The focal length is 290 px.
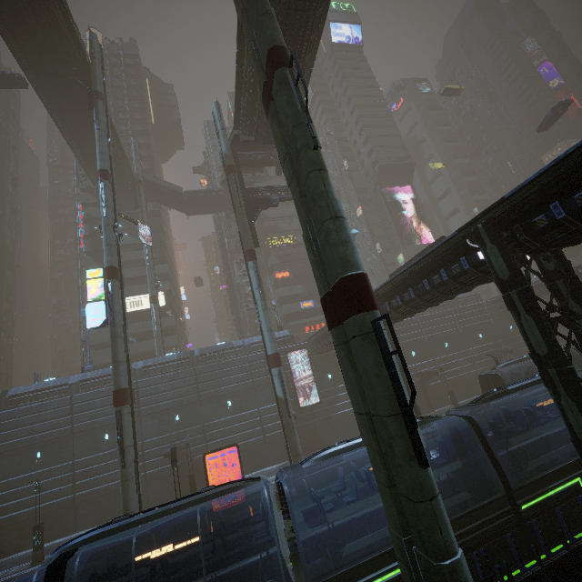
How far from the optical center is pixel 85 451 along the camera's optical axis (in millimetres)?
28156

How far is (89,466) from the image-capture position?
1096 inches

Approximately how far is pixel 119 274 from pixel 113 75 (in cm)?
6044

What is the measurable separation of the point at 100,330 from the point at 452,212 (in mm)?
84963

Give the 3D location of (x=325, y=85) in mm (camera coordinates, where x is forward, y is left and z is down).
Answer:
(75625, -8862, -53292)

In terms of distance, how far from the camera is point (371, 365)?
7.27 metres

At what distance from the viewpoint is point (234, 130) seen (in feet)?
94.2

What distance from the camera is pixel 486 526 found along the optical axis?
1038 centimetres

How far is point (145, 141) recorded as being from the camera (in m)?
54.9

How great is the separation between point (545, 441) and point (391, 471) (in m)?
11.9

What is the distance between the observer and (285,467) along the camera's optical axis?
29.1 metres

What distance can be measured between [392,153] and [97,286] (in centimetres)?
6230

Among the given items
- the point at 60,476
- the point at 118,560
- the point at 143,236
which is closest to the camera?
the point at 118,560

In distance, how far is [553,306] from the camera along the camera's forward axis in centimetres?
1077

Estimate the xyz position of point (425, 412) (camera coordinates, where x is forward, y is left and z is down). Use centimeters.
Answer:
(3662, -1688, 1528)

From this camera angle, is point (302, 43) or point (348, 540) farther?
point (302, 43)

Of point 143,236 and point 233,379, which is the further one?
point 143,236

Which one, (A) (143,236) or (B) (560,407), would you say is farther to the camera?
(A) (143,236)

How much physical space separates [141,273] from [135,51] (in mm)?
51508

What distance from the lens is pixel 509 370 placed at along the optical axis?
23.4 metres

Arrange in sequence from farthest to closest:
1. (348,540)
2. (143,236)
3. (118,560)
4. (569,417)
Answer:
(143,236) > (118,560) > (348,540) > (569,417)

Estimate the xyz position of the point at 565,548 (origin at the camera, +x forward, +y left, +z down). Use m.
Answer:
(9.36, -8.82, 8.29)

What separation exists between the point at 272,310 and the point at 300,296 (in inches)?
215
